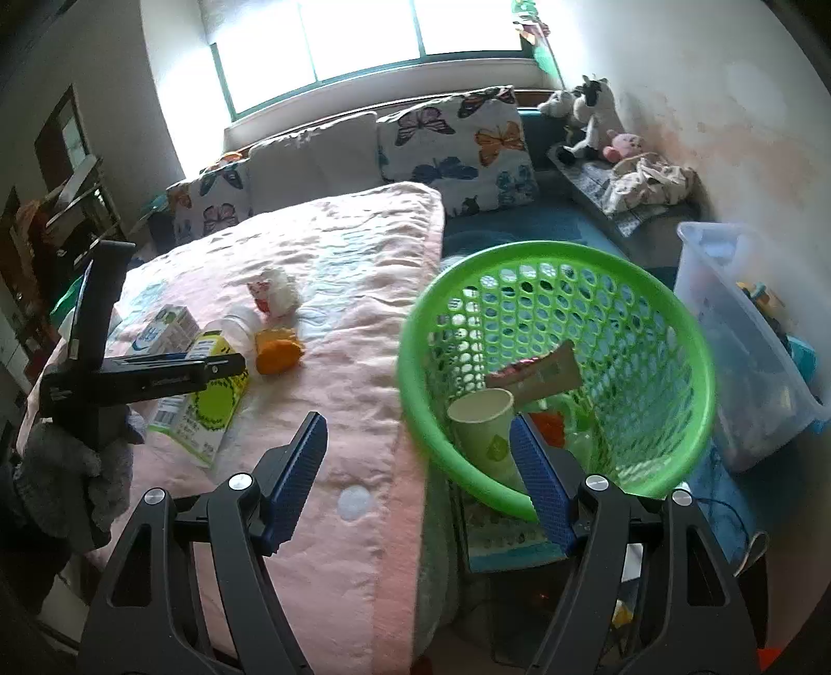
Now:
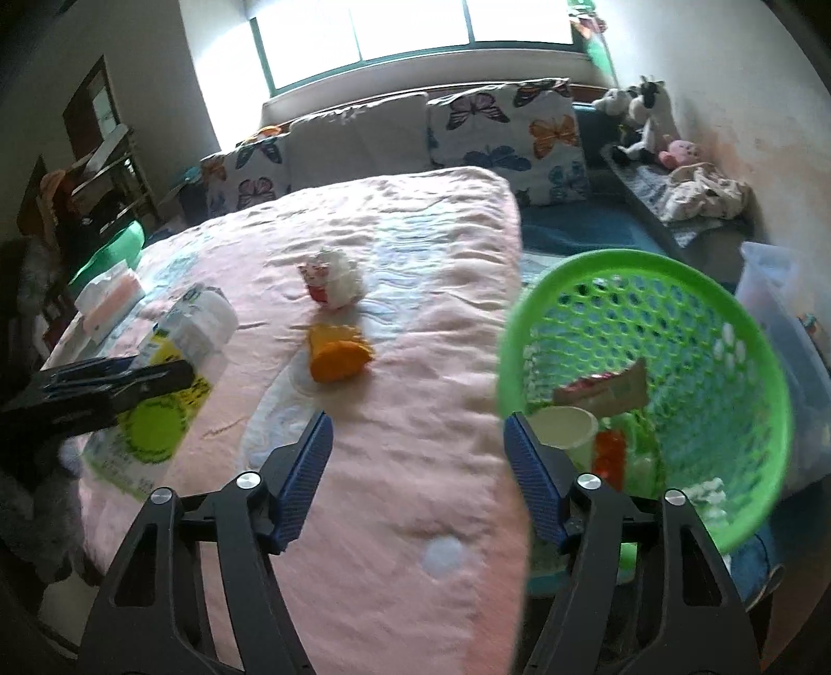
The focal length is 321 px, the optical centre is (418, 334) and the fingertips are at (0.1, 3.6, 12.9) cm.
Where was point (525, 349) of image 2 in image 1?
[429, 335]
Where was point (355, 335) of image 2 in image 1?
[290, 335]
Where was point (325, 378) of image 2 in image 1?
[267, 371]
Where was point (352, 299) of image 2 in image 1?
[290, 308]
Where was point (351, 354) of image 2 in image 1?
[286, 350]
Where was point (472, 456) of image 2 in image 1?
[376, 421]
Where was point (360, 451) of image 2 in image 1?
[291, 424]
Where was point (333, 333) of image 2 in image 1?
[273, 335]
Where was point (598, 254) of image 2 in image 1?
[505, 247]
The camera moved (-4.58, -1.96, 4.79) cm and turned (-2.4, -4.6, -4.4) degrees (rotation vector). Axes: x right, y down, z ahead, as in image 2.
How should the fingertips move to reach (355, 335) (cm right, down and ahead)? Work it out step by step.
Match in image 1: (290, 335)
Lens distortion: too large to triangulate
Depth ≈ 23.3 cm
Right of the camera = (x - centre x) · depth / focal length = (355 - 418) · 23.3 / 321 = -4.6 cm
Down from the camera = (y - centre y) · depth / focal length = (335 - 334) · 23.3 / 321 = 0.1 cm
From the fingertips = (right, down, depth) - fingertips = (-4.6, 0.1, 23.3) - (0.1, 3.6, 12.9) = (-4.7, -3.5, 10.4) cm
Between the fingers? no
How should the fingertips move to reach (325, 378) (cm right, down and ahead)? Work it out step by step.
Match in image 1: (267, 371)
Lens distortion: small
Corrected for the turn = (267, 371) rotated by (2.4, 4.6, 4.4) degrees = (296, 346)
Parallax in y = 346 - 378 = -32 px
Pixels from centre = 346 - 334 = 12 px
Depth = (focal length · move down - pixels from centre · move ahead) / parallax = (321 · (-1.96) - 12 · 4.79) / (-32) = (-629.16 - 57.48) / (-32) = -686.64 / (-32) = 21.5 cm
Right of the camera ≈ -6.4 cm
Down from the camera ≈ 3.0 cm
From the fingertips = (right, down, depth) - fingertips = (-6.4, 3.0, 21.5) - (0.1, 3.6, 12.9) = (-6.5, -0.6, 8.6) cm
Between the fingers? no
